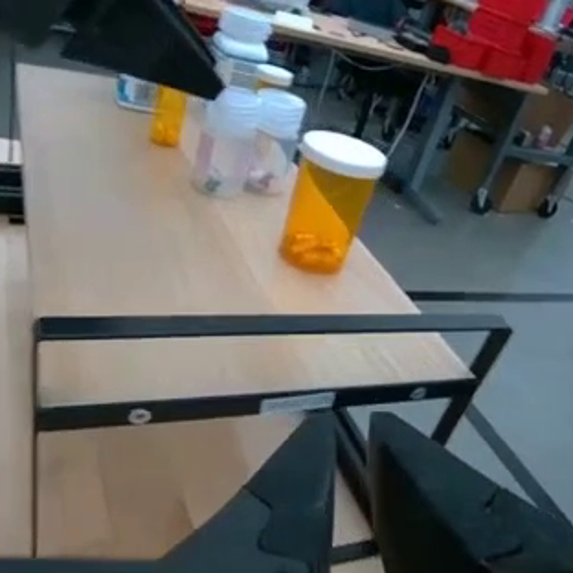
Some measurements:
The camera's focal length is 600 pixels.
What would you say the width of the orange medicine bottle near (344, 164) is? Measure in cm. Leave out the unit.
3.8
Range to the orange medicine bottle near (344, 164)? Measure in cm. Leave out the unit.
29.4
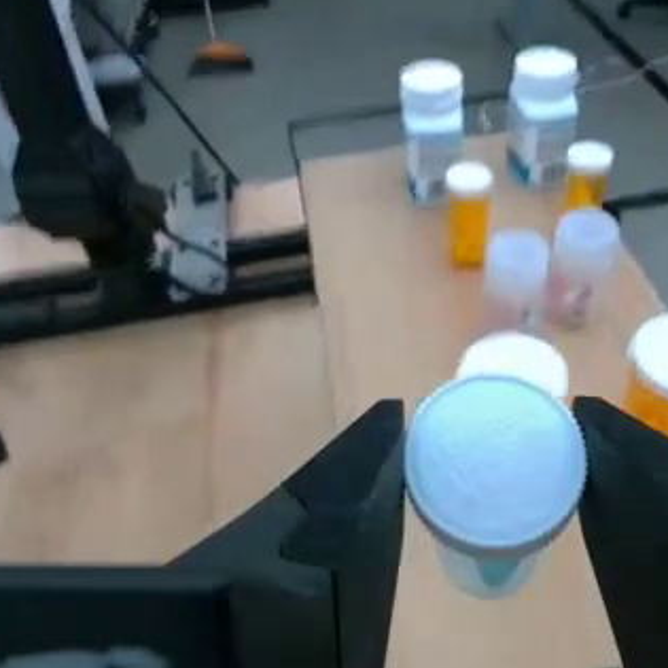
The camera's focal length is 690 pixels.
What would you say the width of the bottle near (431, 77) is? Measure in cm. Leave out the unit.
3.6
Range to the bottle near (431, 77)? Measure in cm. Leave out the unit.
42.8
